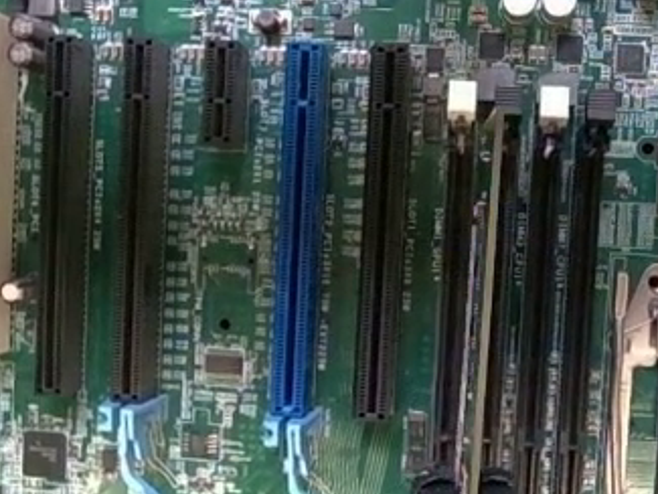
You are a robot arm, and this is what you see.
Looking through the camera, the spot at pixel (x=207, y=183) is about twenty-one centimetres away.
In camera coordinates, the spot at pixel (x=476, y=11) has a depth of nineteen centimetres.
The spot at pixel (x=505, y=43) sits nineteen centimetres from the camera.
